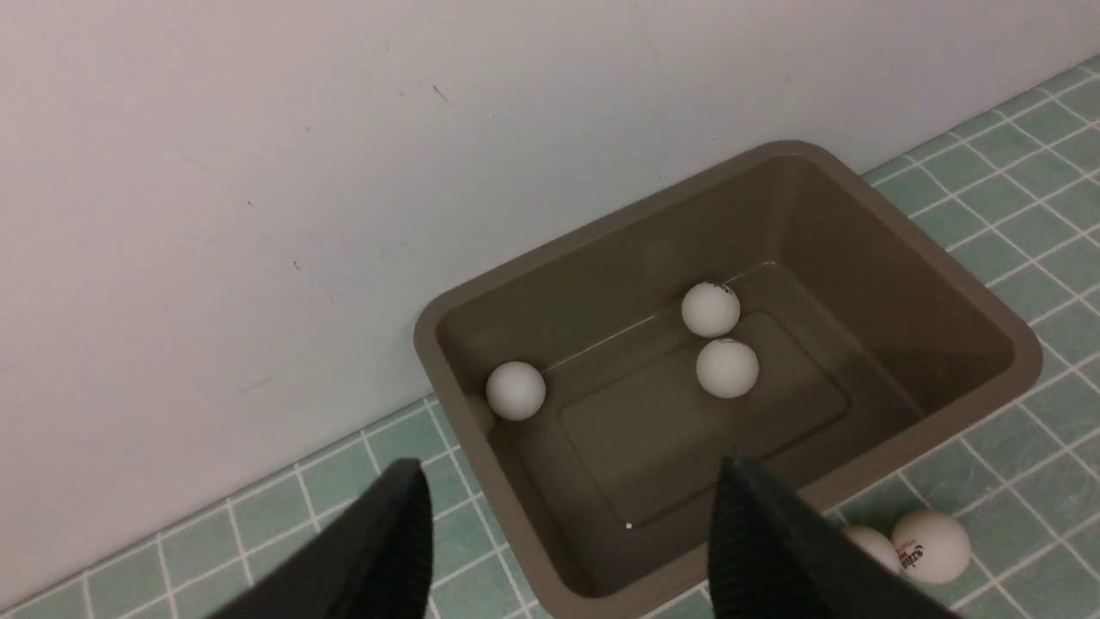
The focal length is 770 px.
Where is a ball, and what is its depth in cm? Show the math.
Pixel: (708, 308)
Edges: (681, 309), (740, 309)
Span in the image = 740 - 681 = 59 px
Physical span ≈ 4.0 cm
Distance from the camera = focal length · physical span / span in the image = 770 · 4.0 / 59 = 52.2 cm
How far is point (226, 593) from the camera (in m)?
0.483
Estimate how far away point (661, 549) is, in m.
0.470
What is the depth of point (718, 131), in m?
0.507
